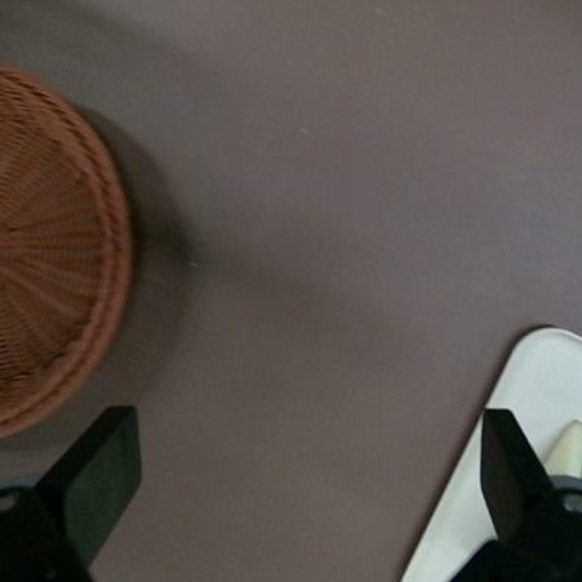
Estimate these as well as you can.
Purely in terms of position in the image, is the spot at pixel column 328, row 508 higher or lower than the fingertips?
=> The spot at pixel column 328, row 508 is lower in the image.
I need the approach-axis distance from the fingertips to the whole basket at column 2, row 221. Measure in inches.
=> The whole basket at column 2, row 221 is 12.2 inches ahead.
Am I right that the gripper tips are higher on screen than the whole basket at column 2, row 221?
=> No.
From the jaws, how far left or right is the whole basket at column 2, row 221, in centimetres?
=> 27.3 centimetres to the left, roughly.
